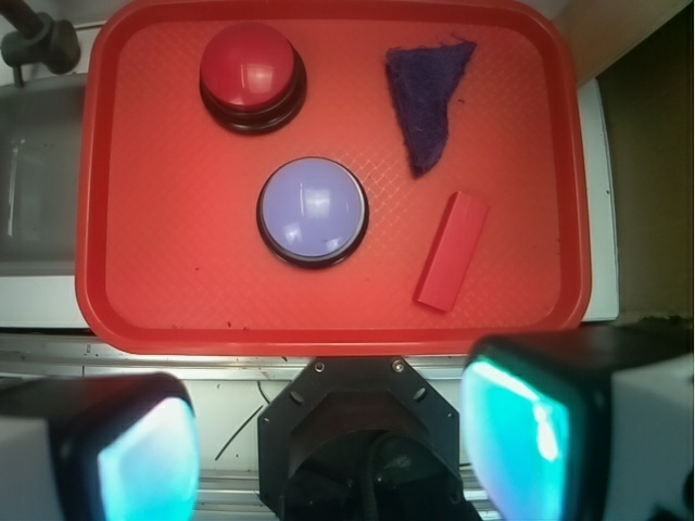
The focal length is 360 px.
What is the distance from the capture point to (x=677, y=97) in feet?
0.758

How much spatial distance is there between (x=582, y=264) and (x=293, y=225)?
0.232 m

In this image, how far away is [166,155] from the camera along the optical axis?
28.9 centimetres

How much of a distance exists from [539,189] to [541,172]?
1.5 cm

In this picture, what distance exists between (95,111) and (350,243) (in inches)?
9.23

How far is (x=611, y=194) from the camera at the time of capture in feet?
0.981

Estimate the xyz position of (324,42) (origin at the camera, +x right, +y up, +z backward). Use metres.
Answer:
(-0.005, 0.190, -0.297)

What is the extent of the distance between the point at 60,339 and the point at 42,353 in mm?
21

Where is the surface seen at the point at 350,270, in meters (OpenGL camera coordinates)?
(0.016, -0.004, -0.287)

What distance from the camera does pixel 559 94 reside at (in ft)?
0.951

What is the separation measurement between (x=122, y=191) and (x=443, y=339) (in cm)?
28.5

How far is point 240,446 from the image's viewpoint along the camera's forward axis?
0.913 ft

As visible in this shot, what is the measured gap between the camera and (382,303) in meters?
0.286

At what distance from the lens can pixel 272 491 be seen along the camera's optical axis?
0.252 metres

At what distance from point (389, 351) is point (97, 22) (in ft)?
1.264

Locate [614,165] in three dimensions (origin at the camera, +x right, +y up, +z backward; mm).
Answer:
(253, 89, -300)

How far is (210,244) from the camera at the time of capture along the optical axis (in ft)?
0.939

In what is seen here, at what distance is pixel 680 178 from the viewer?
0.237m
